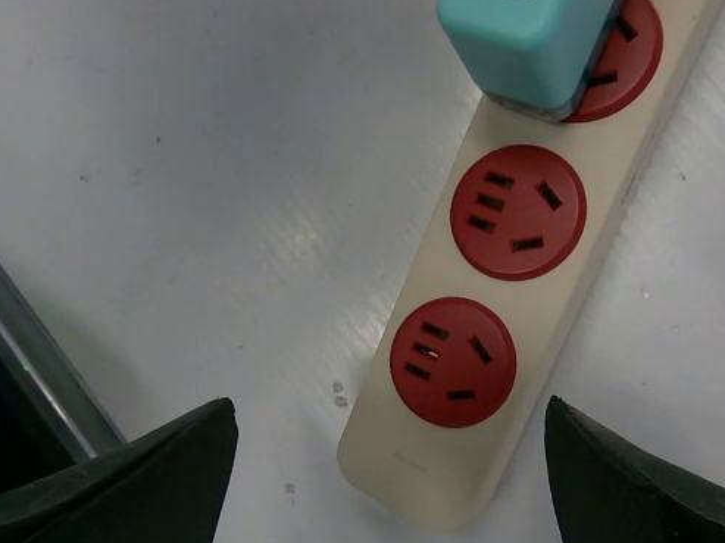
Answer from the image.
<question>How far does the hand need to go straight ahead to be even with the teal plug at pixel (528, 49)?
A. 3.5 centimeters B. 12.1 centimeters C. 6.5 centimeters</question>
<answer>A. 3.5 centimeters</answer>
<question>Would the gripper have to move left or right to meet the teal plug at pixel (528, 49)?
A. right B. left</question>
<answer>A. right</answer>
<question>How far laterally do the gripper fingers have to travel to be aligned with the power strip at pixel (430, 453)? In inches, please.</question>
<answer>Right: 0.5 inches</answer>
